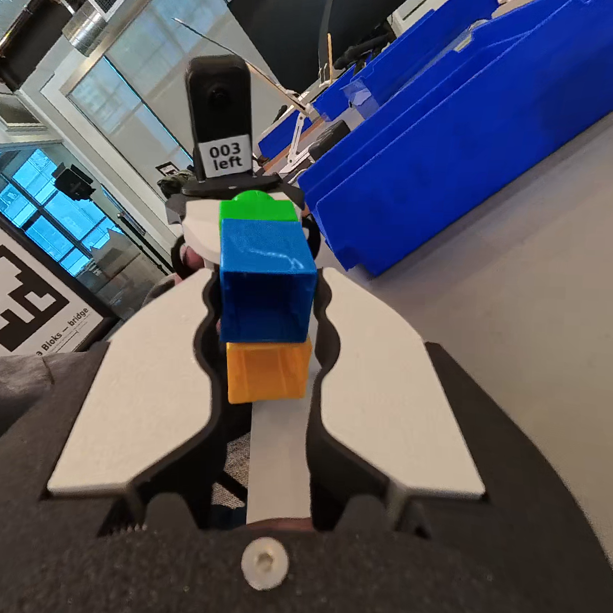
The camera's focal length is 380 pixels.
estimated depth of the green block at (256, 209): 156 millimeters
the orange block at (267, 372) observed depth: 148 millimeters
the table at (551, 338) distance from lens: 225 millimeters
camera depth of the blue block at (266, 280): 129 millimeters
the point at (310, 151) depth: 838 millimeters
